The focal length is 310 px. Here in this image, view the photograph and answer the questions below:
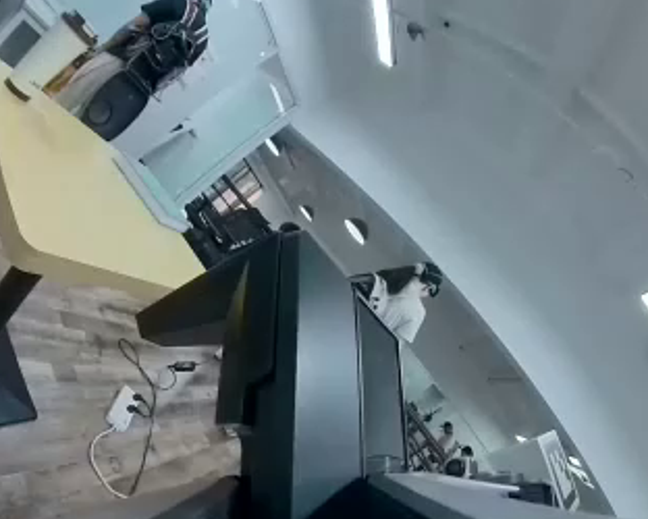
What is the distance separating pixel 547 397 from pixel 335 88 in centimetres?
482.9

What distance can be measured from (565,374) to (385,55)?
3810 millimetres

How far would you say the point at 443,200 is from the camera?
3.803 m

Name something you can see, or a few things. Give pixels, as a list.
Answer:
- telephone [302,488]

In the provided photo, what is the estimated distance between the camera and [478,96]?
3181mm

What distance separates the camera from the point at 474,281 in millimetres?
3426

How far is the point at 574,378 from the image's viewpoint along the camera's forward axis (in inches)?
112.36

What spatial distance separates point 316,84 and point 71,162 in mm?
4387

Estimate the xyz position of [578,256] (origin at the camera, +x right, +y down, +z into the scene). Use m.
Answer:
(2.787, -0.150, 3.013)

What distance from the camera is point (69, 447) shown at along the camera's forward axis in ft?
2.283

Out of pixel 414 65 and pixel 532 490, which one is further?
pixel 414 65

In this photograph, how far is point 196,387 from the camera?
1.702 m

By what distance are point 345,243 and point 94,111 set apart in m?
4.913

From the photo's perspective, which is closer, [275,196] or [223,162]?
[223,162]

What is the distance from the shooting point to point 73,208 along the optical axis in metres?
0.395

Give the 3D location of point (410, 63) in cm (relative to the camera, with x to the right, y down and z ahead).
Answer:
(102.8, -235.6, 354.5)

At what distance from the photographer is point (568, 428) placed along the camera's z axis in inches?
104.05

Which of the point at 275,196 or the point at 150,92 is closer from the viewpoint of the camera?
the point at 150,92
